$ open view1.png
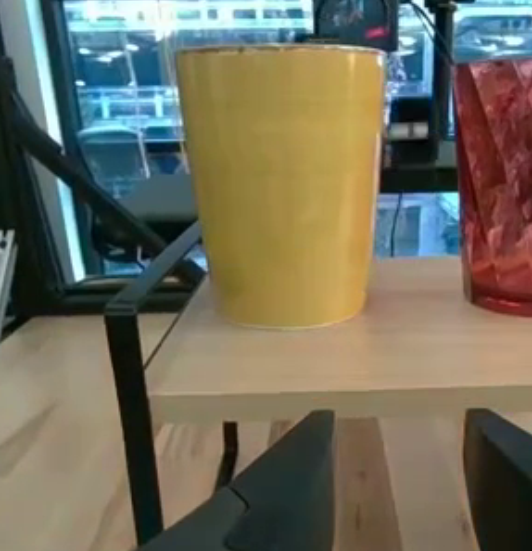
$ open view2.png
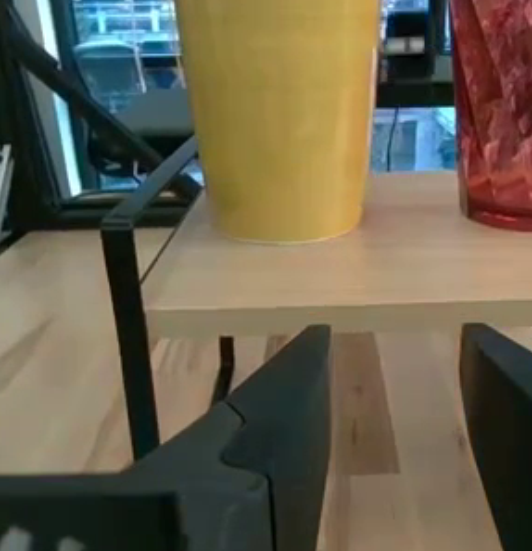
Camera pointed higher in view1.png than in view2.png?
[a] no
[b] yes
b
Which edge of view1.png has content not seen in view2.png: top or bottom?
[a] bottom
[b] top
b
